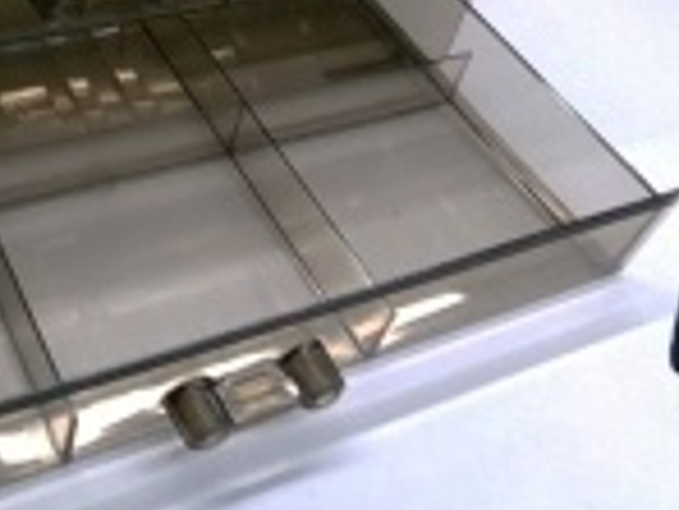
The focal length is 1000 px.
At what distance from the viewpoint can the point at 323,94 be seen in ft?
0.93

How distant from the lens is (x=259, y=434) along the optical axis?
20.9 centimetres

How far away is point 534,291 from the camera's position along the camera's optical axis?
24.8 cm

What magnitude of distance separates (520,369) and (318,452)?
0.06 meters

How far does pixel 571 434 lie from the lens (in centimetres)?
23.4

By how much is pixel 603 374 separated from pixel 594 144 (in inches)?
2.19

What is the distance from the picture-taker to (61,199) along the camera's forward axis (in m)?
0.23

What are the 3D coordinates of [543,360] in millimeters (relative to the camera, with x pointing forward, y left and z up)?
(245, -45, -23)

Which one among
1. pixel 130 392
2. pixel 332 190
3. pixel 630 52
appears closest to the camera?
pixel 130 392

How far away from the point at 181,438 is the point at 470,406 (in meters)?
0.07

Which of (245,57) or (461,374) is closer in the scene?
(461,374)

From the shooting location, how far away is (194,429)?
18.7 centimetres

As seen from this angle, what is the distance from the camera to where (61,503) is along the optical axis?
186 mm

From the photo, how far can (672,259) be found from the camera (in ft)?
0.92

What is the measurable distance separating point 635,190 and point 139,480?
0.472ft

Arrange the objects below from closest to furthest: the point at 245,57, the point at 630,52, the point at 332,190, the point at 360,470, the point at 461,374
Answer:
the point at 360,470 < the point at 461,374 < the point at 332,190 < the point at 245,57 < the point at 630,52

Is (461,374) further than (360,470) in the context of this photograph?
Yes

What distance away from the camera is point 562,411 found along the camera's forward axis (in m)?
0.24

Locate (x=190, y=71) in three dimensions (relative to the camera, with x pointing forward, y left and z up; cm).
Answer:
(27.3, 4.2, 5.1)

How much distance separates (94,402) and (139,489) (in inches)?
0.97

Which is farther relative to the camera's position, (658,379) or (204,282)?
(658,379)

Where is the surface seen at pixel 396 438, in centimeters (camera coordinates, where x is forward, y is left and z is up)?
(21.9, -1.1, -3.8)
